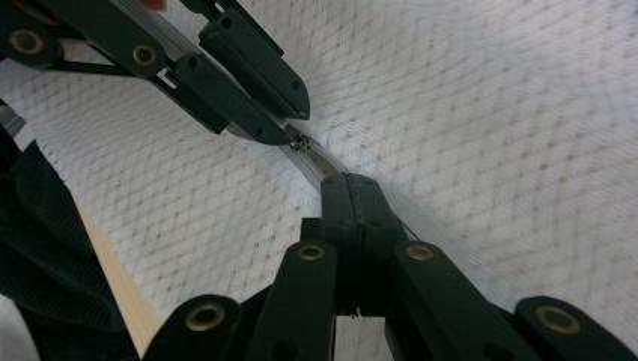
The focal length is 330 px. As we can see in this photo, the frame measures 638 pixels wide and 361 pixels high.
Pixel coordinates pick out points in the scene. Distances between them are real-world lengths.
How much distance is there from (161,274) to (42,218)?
120 millimetres

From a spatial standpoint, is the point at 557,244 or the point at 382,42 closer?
the point at 557,244

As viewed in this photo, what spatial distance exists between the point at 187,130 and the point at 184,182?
0.082 ft

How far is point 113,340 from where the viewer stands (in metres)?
0.182

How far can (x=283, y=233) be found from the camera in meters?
0.106

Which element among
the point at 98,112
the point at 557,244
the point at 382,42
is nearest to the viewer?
the point at 557,244

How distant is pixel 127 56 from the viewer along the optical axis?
0.246 feet

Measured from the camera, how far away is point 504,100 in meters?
0.114

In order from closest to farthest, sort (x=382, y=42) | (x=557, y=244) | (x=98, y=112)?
(x=557, y=244) < (x=382, y=42) < (x=98, y=112)

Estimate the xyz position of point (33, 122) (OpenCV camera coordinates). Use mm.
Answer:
(-141, -29, 161)

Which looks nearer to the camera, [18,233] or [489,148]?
[489,148]

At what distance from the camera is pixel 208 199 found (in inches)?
5.20

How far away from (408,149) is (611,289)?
0.237ft

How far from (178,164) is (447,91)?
11.2 cm

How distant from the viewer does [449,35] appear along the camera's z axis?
0.124 m

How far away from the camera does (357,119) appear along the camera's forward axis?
0.128m

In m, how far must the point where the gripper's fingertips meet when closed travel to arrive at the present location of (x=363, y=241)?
0.036

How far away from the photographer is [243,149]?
0.448ft

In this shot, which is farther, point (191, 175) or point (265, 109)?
point (191, 175)

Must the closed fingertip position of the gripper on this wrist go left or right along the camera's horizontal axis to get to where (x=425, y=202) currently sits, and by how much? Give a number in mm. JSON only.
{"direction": "right", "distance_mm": 29}

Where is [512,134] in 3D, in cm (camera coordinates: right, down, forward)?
(6.7, -1.6, 11.1)

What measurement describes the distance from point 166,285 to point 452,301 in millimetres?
105

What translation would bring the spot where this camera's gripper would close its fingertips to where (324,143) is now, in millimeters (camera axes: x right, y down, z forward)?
(-6, -23, 16)

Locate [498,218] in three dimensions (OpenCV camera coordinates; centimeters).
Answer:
(6.0, 1.2, 10.7)

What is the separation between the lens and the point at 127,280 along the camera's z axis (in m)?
0.146

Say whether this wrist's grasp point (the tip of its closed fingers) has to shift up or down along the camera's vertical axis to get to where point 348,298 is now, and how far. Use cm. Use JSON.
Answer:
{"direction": "down", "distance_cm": 2.0}

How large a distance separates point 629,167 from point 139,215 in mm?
172
